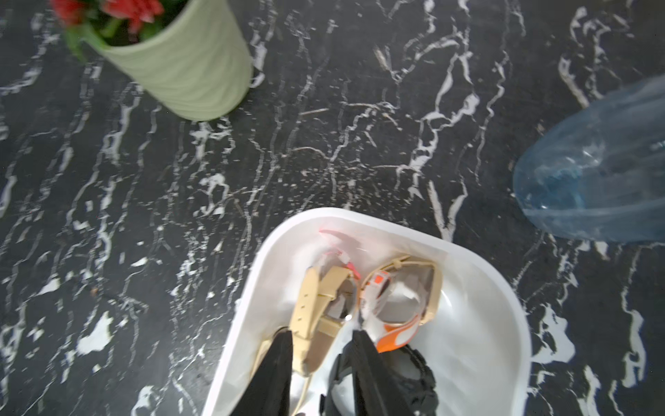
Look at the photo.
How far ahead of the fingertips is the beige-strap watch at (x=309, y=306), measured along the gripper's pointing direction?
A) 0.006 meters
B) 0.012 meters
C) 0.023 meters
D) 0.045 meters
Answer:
D
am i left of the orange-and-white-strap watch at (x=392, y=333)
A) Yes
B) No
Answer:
A
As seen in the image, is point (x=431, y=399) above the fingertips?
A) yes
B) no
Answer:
B
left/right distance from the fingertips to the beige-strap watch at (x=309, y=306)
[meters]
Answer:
Left 0.015 meters
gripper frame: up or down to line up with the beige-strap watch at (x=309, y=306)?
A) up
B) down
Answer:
B
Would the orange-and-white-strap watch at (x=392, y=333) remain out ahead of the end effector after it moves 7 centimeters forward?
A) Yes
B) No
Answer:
B
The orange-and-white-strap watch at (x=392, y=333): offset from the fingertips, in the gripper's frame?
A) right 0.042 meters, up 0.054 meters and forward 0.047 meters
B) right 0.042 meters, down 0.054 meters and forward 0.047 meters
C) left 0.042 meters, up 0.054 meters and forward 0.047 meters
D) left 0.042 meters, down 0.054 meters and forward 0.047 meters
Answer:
B
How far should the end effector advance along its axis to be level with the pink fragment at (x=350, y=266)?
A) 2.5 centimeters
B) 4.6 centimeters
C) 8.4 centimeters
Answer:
C
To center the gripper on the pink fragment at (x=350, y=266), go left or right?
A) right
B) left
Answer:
A
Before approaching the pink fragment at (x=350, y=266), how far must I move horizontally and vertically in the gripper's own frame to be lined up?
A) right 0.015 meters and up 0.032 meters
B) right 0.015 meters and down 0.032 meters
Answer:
B
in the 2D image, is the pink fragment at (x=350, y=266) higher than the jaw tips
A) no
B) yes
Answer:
B
